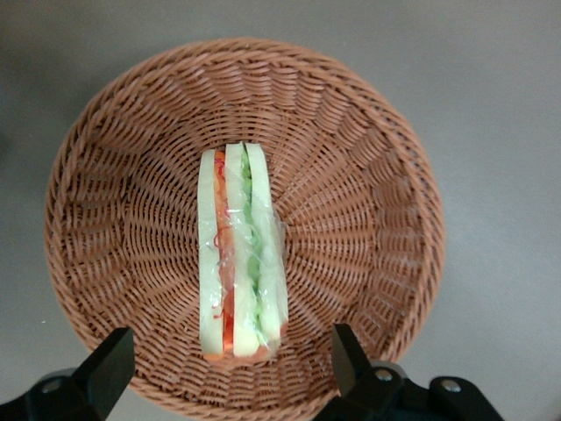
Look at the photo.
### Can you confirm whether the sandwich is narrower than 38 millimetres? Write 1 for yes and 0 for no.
0

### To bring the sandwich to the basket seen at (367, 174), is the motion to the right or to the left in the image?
Right.

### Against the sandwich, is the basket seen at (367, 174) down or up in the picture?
Up.

